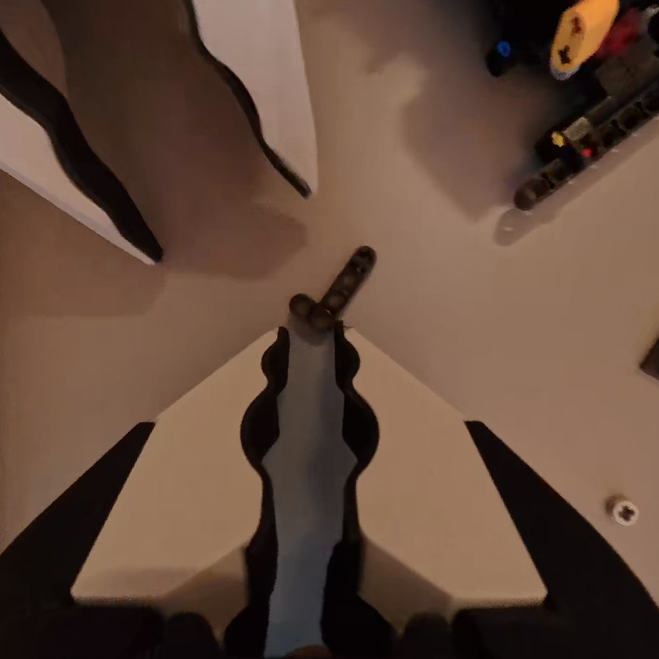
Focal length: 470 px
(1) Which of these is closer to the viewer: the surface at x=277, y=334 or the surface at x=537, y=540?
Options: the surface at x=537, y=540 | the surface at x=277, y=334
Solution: the surface at x=537, y=540
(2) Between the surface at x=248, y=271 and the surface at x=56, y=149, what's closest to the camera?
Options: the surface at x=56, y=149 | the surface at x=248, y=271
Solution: the surface at x=56, y=149
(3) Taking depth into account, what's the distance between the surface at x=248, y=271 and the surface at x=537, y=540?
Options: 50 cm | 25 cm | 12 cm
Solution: 12 cm
